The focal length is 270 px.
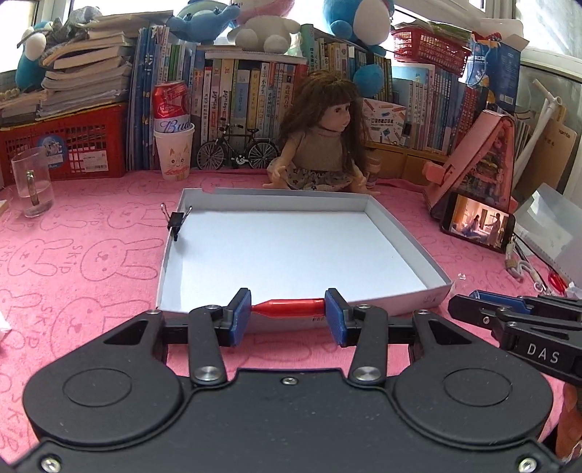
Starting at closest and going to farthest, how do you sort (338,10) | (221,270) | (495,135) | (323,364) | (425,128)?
(323,364) → (221,270) → (495,135) → (338,10) → (425,128)

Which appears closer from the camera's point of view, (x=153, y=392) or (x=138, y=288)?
(x=153, y=392)

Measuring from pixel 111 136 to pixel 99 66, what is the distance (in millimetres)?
149

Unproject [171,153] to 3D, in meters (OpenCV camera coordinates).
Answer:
(-0.210, -0.136, 0.440)

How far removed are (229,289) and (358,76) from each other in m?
0.516

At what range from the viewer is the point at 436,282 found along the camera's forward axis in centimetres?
28.7

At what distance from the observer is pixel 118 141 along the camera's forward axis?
438 millimetres

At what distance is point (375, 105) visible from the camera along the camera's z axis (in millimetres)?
539

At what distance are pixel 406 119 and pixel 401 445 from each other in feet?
2.206

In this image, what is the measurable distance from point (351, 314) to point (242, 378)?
59 mm

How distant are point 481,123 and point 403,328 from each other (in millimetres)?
539

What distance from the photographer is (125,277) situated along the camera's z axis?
0.252m

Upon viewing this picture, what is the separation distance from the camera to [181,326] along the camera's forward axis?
3.56 inches

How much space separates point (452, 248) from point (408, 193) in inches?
8.74

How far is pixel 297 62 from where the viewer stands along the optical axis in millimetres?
480

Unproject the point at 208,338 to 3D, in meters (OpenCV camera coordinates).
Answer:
(-0.025, 0.034, 0.076)

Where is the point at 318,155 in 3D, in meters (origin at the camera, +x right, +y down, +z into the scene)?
(0.054, -0.138, 0.492)

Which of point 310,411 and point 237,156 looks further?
point 237,156

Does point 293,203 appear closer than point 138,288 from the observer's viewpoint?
No

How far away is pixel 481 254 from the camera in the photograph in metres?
0.404

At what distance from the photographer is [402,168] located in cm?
61.6

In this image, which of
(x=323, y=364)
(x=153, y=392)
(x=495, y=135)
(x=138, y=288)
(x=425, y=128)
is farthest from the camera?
(x=425, y=128)

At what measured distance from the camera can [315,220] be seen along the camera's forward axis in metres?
0.410
